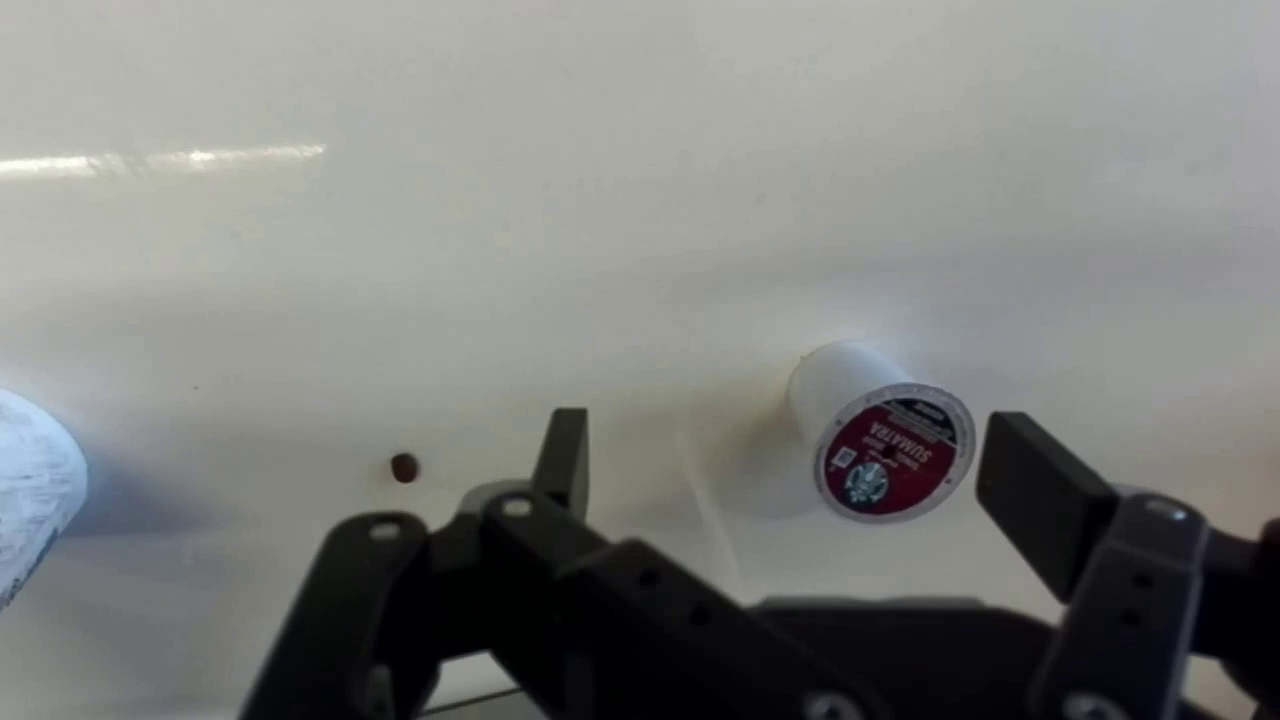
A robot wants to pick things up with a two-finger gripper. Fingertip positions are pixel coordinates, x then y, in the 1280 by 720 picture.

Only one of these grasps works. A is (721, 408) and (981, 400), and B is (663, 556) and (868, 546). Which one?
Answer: A

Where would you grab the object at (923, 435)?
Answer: [[767, 468], [948, 342]]

